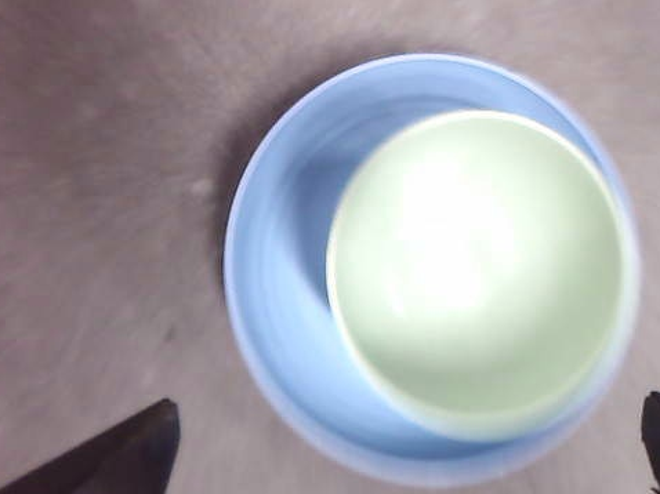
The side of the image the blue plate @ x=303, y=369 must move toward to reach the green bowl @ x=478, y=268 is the right.
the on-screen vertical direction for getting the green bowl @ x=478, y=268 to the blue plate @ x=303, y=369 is down
